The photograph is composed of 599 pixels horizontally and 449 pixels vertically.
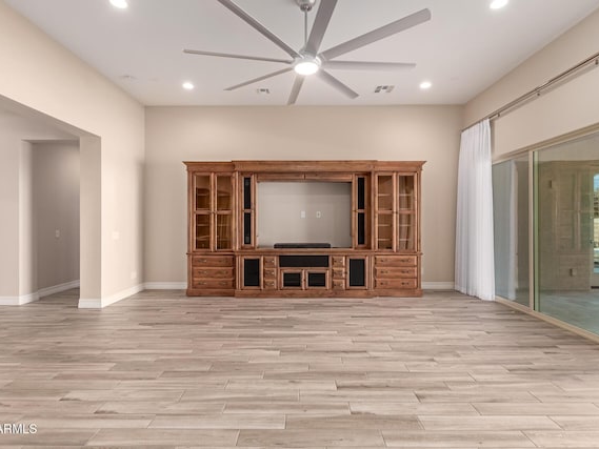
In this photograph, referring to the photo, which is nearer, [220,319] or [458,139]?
[220,319]

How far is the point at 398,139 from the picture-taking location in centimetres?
692

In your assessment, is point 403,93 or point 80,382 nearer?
point 80,382

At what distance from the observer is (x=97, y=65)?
5.15 meters

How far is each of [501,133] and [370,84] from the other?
2.11 meters

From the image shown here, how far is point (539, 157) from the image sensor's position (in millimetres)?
4891

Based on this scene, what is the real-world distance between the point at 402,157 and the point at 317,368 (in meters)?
4.81

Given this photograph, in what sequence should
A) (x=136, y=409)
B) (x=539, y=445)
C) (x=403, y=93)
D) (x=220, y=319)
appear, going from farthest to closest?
1. (x=403, y=93)
2. (x=220, y=319)
3. (x=136, y=409)
4. (x=539, y=445)

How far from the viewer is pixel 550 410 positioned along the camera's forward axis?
7.95ft

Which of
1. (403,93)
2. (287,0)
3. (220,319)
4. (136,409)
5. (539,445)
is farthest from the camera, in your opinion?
(403,93)

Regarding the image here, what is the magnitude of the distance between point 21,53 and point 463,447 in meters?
5.11

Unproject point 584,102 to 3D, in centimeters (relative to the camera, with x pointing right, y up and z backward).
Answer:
(299, 128, -397)

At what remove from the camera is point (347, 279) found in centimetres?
629

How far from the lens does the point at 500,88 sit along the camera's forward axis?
18.4ft

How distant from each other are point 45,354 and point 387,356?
3.13 meters

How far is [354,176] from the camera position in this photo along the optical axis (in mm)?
6462

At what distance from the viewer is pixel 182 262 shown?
6978 mm

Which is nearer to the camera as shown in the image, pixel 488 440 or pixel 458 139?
pixel 488 440

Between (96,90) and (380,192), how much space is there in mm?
4604

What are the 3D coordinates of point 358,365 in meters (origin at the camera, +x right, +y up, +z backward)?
(0.50, -1.19, -3.20)

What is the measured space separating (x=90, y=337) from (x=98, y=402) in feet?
5.71

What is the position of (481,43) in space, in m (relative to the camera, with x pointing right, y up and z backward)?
(2.15, 2.14, -4.46)

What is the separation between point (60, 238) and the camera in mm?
6752
